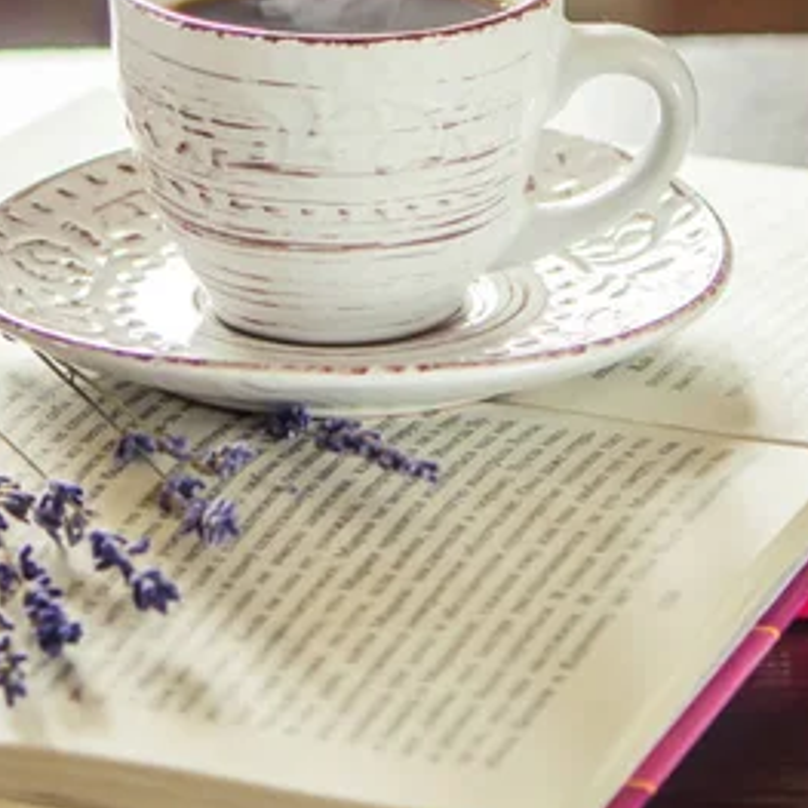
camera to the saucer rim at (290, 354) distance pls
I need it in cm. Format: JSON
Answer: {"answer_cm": 76.3}
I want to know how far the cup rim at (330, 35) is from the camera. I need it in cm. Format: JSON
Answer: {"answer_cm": 74.5}
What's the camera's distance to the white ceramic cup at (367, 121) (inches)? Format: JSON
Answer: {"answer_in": 29.3}
